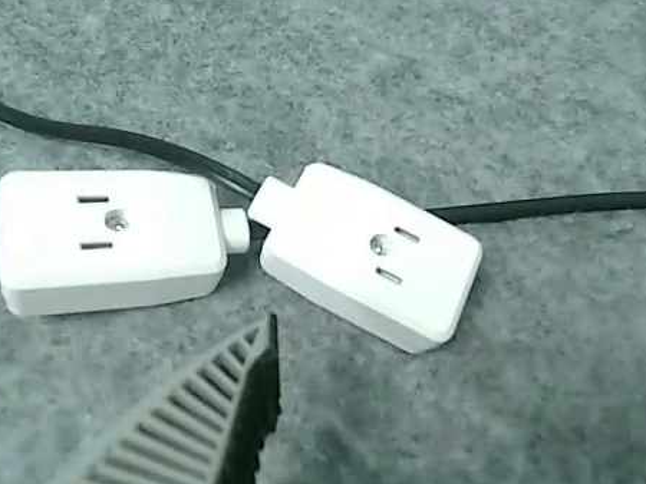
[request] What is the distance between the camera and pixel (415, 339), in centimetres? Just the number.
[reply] 14.1
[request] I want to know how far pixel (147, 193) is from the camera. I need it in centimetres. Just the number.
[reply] 13.9
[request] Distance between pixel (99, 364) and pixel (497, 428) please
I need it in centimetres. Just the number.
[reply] 9.0
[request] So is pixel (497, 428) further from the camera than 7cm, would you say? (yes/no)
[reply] Yes
